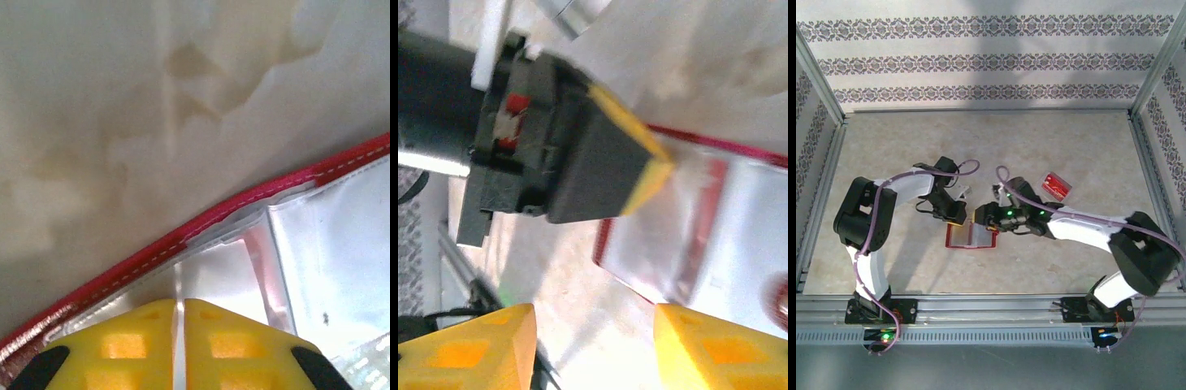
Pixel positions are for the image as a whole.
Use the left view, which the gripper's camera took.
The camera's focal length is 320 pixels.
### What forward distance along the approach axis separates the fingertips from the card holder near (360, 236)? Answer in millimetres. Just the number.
36

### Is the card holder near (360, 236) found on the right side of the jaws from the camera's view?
yes

